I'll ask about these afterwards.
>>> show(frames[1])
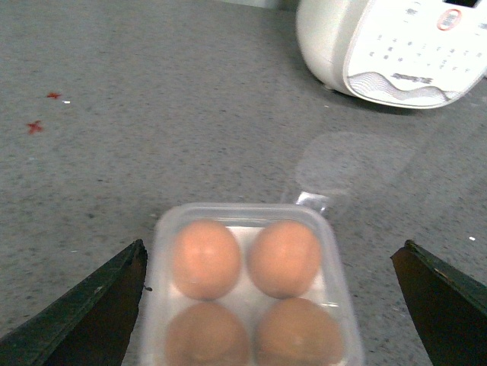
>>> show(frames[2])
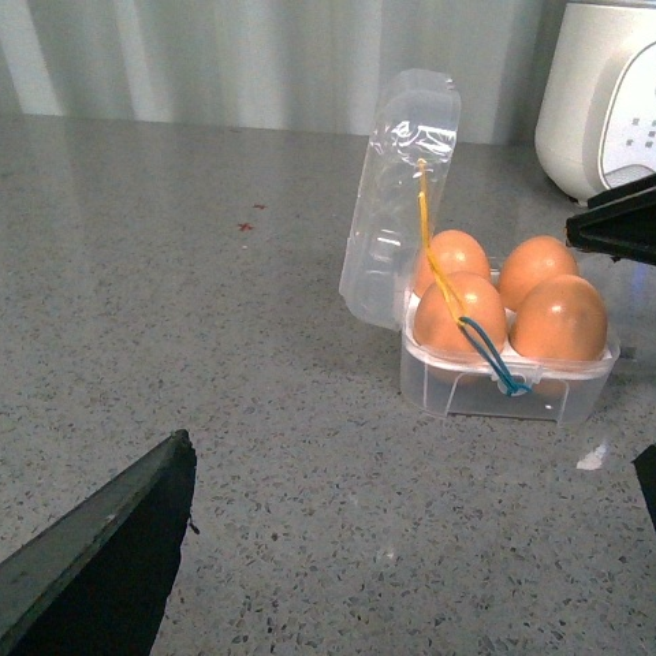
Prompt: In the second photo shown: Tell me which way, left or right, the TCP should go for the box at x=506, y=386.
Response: right

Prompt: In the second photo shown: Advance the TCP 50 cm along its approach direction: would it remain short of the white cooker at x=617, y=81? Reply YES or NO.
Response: NO

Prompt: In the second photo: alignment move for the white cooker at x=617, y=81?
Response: right: 19.0 cm / up: 3.0 cm

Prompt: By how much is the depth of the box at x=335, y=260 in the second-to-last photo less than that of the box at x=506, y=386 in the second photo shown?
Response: 4.6 cm

